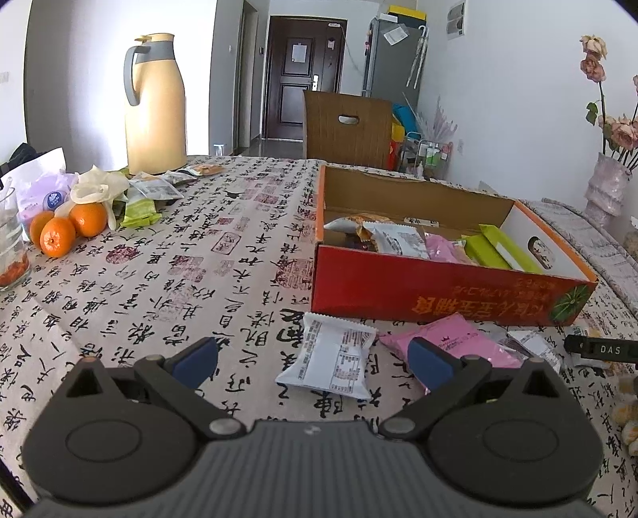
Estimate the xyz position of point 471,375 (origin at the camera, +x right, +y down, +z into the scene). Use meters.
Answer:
(0.049, 0.033, 0.078)

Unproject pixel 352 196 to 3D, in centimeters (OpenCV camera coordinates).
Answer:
(5.7, -10.2, 42.3)

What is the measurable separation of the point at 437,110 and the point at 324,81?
8.558 feet

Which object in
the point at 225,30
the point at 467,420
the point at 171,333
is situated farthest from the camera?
the point at 225,30

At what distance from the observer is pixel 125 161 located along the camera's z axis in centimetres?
256.8

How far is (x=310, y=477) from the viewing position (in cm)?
4.4

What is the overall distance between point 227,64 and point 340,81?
213.4 centimetres

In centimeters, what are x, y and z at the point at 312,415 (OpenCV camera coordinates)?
(0.0, 9.7, 17.6)

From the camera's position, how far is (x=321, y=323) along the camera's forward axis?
231mm

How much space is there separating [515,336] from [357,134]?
111.2cm

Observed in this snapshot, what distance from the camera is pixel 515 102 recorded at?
106.5 centimetres

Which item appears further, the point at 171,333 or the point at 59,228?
the point at 59,228

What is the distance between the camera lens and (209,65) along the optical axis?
2.090 m

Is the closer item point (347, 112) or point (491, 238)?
point (491, 238)

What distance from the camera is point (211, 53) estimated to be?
6.677ft

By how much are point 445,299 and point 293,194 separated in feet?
1.072

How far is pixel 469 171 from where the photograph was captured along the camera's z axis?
5.314ft

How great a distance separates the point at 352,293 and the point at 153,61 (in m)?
0.584

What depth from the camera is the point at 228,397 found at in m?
0.181

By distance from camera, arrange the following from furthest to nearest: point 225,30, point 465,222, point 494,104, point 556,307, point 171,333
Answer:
point 225,30
point 494,104
point 465,222
point 556,307
point 171,333

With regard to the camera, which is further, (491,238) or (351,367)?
(491,238)

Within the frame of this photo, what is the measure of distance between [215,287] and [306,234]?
0.471 feet

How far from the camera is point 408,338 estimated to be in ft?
0.715
